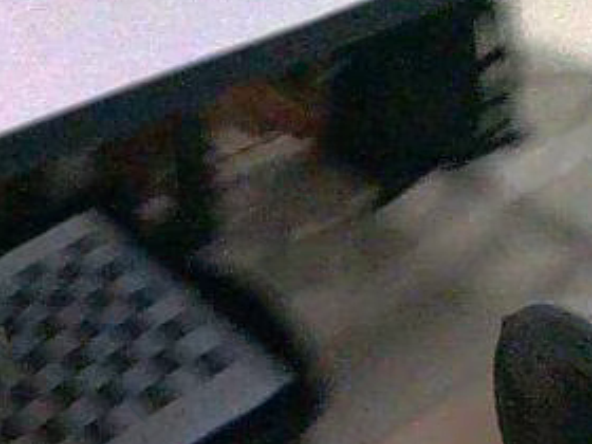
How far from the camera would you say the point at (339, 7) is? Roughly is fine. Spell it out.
thirty-three centimetres
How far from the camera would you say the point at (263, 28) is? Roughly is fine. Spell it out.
thirty-one centimetres
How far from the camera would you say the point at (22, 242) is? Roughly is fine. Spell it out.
ninety-five centimetres
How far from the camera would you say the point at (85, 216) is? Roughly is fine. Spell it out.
ninety-six centimetres
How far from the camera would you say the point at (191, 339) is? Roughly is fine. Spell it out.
eighty-two centimetres
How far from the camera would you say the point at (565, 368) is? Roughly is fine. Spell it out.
nine centimetres
